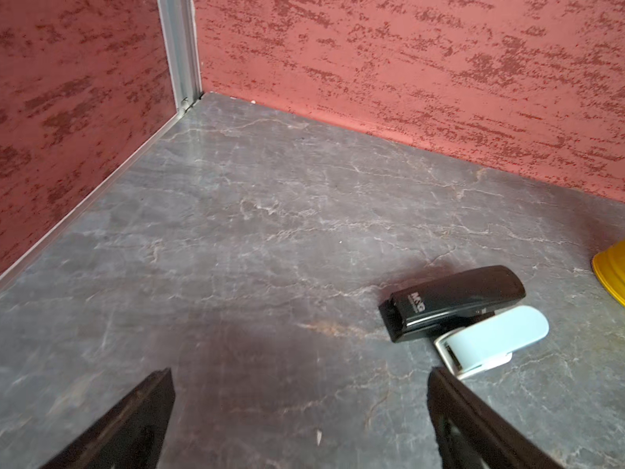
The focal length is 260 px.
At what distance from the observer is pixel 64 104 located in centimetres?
24.2

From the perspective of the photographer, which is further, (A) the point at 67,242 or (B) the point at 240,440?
(A) the point at 67,242

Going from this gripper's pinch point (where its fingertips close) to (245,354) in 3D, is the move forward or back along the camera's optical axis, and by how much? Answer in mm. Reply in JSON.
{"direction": "forward", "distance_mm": 86}

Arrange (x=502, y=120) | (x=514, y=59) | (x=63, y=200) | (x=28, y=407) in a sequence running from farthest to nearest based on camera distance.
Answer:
(x=502, y=120), (x=514, y=59), (x=63, y=200), (x=28, y=407)

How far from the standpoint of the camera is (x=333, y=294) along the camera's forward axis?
0.738ft

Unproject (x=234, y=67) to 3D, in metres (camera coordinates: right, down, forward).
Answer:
(-0.123, -0.247, 0.407)

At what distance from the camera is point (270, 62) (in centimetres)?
39.4

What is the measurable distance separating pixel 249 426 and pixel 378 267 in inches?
6.26

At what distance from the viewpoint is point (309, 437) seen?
0.161 meters

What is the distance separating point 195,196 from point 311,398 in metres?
0.203

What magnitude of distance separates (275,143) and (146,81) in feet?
0.648

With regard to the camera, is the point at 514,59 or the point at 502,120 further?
the point at 502,120

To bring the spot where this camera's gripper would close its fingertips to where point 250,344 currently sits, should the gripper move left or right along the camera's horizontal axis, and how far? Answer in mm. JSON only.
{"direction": "left", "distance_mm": 39}

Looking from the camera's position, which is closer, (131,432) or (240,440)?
(131,432)

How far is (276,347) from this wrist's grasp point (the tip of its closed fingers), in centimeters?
9.9

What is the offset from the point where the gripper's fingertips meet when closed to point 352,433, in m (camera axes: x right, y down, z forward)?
(0.030, 0.066, 0.071)

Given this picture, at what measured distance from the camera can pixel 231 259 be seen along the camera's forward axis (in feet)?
0.740

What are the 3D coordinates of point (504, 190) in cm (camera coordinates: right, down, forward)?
(26.2, -5.6, 37.8)

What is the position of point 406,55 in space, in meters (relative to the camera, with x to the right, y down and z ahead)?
(0.127, -0.227, 0.364)

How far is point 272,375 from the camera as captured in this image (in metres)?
0.177

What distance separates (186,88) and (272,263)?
34.1 cm

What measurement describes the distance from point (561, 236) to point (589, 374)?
6.73 inches

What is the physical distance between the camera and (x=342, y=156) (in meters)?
0.358

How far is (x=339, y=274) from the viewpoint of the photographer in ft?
0.785

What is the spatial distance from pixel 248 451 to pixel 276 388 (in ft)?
0.113

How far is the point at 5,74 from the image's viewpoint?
191 millimetres

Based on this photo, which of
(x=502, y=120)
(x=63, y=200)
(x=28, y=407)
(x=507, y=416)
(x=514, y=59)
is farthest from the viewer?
(x=502, y=120)
